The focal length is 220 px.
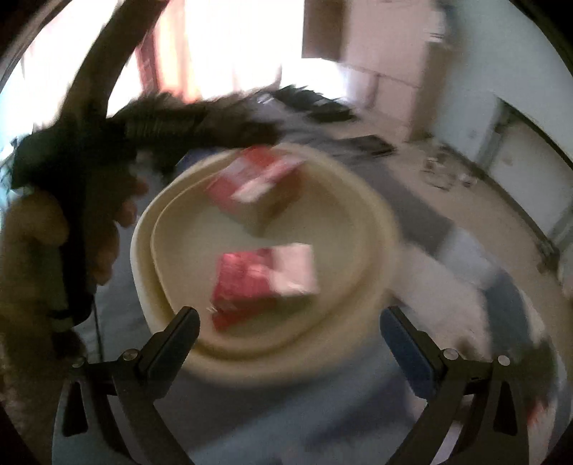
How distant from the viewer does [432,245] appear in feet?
0.750

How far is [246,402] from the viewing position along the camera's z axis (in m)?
0.140

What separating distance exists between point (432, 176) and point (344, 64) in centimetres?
103.5

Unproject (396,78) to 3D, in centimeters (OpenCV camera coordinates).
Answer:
(68.8, -102.7, 101.1)

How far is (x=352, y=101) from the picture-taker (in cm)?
138.6

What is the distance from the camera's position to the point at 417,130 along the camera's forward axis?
131.6 cm

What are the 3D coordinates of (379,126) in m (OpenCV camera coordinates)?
(0.645, -0.804, 1.334)

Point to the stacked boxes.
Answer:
(256, 179)

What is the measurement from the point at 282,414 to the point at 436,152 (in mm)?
1824

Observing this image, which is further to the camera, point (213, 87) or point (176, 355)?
point (213, 87)

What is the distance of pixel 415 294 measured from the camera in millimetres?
195

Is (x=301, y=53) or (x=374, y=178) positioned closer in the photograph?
(x=374, y=178)

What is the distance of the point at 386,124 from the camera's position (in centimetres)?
127.6

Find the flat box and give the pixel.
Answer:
(265, 283)

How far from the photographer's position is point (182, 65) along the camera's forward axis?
101.0 centimetres

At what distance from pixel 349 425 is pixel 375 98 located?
166.7 cm

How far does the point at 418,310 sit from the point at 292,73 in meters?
1.954

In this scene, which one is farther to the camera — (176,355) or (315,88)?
(315,88)

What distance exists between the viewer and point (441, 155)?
4.253ft
